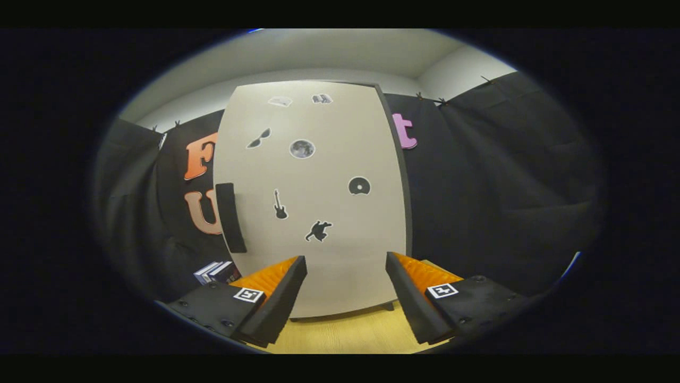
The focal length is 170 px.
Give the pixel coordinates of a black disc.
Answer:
(358,185)

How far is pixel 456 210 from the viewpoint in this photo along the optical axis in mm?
958

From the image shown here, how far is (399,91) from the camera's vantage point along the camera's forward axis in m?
1.980

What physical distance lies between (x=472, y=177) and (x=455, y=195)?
17.7cm

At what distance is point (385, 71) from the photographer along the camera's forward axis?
195.1 cm

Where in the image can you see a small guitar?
(278, 207)

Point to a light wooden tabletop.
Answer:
(345, 333)

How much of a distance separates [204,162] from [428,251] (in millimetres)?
1466

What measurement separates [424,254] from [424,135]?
2.772 feet

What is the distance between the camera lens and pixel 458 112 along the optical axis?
891 millimetres

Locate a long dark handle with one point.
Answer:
(230, 217)

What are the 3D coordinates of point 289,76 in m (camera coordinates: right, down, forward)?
(-0.770, -1.975, 1.769)

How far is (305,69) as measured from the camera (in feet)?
5.917

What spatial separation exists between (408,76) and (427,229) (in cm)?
278.8

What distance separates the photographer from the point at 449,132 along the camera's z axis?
0.985m

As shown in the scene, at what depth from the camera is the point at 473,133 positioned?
81.6 centimetres

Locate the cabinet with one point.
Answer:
[396,175]

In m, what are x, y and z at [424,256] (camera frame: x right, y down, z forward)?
(0.499, 0.410, 0.946)

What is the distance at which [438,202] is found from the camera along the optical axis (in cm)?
94.5

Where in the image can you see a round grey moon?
[302, 148]
